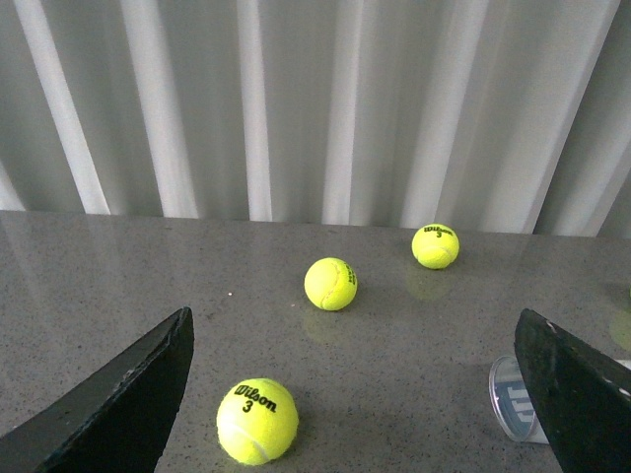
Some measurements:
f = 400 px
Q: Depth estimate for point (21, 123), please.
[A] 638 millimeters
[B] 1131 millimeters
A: [A]
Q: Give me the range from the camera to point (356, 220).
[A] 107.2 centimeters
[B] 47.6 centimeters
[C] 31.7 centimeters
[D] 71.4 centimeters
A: [D]
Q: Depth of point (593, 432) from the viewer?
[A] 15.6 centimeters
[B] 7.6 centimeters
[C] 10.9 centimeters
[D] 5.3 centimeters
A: [B]
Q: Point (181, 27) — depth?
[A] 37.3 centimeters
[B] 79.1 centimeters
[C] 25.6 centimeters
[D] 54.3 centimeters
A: [D]
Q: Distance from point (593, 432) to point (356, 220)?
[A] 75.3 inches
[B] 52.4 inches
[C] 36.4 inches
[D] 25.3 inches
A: [D]
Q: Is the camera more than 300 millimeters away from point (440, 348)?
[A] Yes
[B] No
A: [A]
